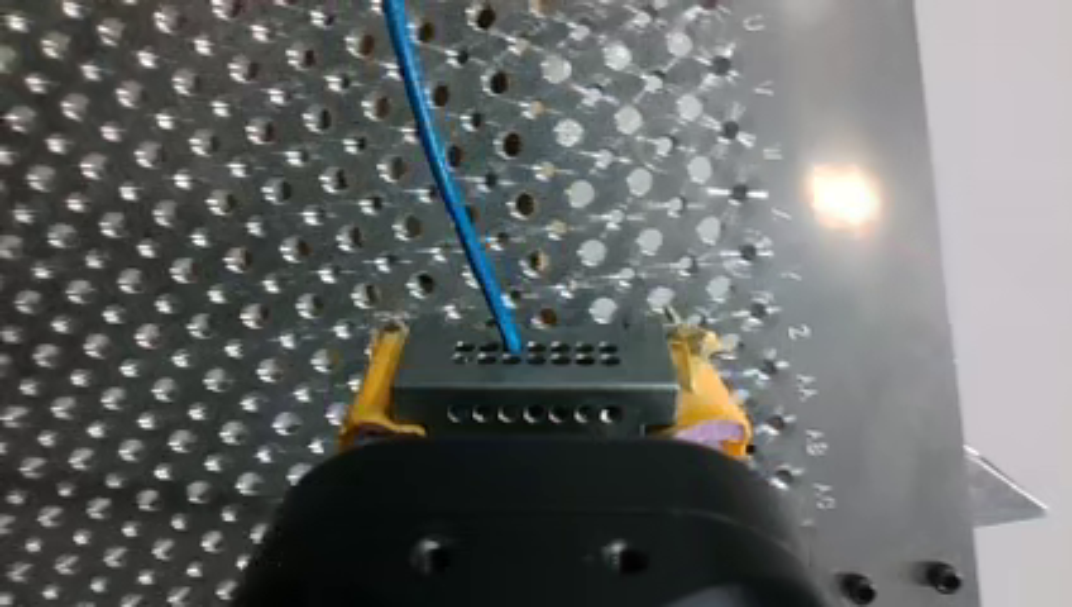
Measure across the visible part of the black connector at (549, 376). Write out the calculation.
Real size ≈ 4.1 cm
Endpoints: (395, 375), (676, 378)
Apparent size = √((676 − 395)² + (378 − 375)²) = 281 px
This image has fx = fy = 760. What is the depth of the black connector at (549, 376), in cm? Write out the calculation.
Distance from the camera = focal length × real size / apparent size = 760 × 4.1 / 281 = 11.1 cm
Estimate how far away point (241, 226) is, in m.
0.267
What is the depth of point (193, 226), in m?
0.267
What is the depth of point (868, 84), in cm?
25.3
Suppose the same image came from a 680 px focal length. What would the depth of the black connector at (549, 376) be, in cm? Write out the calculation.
Distance from the camera = focal length × real size / apparent size = 680 × 4.1 / 281 = 9.9 cm
